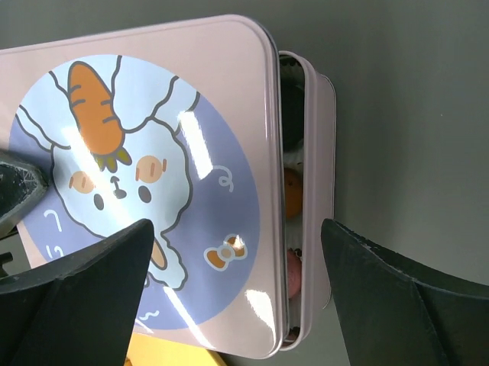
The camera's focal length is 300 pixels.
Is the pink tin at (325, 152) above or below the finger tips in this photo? above
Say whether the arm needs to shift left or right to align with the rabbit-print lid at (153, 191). left
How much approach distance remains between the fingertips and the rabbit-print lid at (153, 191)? 1.5 cm
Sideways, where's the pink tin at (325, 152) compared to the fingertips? right by 5.2 cm
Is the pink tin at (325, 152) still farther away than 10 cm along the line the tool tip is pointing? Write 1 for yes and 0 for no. 0
